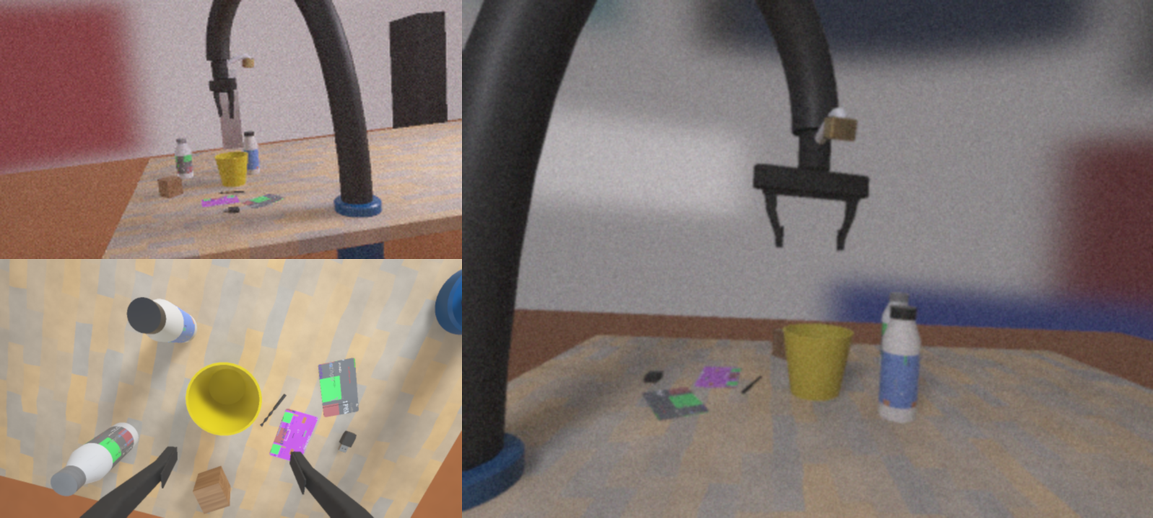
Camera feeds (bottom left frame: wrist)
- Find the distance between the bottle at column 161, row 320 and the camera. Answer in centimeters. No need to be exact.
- 17 centimeters
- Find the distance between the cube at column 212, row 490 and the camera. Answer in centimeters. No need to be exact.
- 30 centimeters
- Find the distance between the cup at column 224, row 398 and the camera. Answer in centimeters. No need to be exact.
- 31 centimeters
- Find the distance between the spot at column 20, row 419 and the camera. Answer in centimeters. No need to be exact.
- 33 centimeters
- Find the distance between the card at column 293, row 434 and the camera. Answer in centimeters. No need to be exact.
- 32 centimeters
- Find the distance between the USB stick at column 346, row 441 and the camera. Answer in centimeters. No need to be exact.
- 31 centimeters
